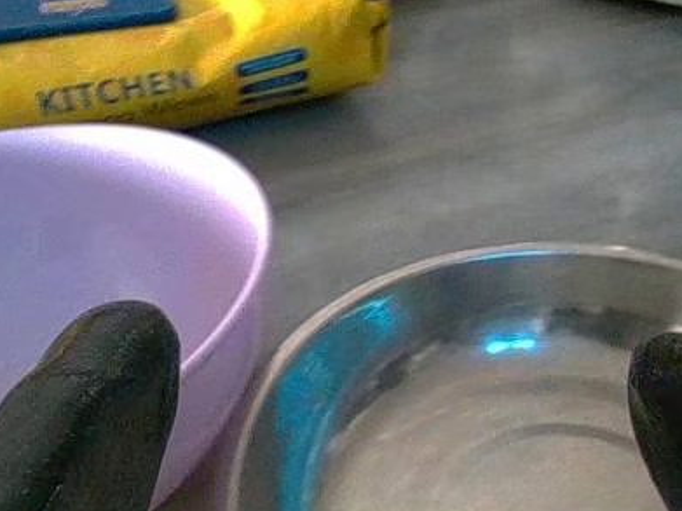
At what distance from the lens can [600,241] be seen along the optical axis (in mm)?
251

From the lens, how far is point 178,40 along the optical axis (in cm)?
31.4

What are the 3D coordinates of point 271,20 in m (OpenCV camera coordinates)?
(-0.030, -0.103, 0.321)

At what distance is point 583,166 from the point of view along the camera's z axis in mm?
299

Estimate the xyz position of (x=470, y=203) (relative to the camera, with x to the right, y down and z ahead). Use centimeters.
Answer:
(5.1, -2.0, 27.9)

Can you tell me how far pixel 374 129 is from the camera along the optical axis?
0.342m

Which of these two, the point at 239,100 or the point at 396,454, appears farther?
the point at 239,100

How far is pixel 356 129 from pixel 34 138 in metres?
0.166

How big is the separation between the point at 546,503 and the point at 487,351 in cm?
4.5

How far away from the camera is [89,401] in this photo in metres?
0.073

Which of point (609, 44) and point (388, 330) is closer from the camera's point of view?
point (388, 330)

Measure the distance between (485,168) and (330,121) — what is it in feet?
0.287

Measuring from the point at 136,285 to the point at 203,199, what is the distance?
31 mm

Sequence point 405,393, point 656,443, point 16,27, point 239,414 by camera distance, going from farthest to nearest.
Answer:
point 16,27
point 405,393
point 239,414
point 656,443

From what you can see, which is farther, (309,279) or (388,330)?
(309,279)

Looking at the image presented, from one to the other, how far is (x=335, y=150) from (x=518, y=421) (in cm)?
17.8

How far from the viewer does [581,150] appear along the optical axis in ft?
1.015

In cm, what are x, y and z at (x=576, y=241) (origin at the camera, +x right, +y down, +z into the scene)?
(8.4, -0.5, 25.2)

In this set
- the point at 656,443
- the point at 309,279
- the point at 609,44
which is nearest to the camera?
the point at 656,443

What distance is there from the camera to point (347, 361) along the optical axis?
18.0cm

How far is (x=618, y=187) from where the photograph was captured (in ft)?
0.923

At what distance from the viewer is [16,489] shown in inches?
2.39

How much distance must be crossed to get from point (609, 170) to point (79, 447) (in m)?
0.270
